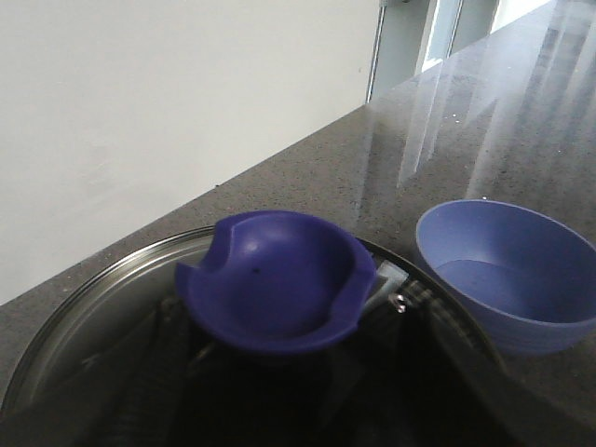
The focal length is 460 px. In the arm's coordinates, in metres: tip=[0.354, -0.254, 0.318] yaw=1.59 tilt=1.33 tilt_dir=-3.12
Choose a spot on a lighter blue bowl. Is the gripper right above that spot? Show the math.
Lighter blue bowl: pixel (520, 269)
Going straight down, the gripper lands at: (296, 349)
Offset right in the picture: about 0.209 m
Offset up in the picture: about 0.235 m
Picture right, in the arm's axes = (cos(yaw), sin(yaw)) = (cos(1.59), sin(1.59)) = (-0.019, 1.000)
Picture up, in the arm's axes = (-sin(yaw), cos(yaw)) = (-1.000, -0.019)
Move = offset right * picture right + offset up * picture up = 0.209 * (-0.019, 1.000) + 0.235 * (-1.000, -0.019) = (-0.239, 0.205) m
Target = tip + move = (0.354, -0.254) + (-0.239, 0.205) = (0.115, -0.049) m
Length of the move = sqrt((-0.239)^2 + 0.205^2) = 0.315 m
Lined up (within 0.02 m)? 0.315 >= 0.02, so no
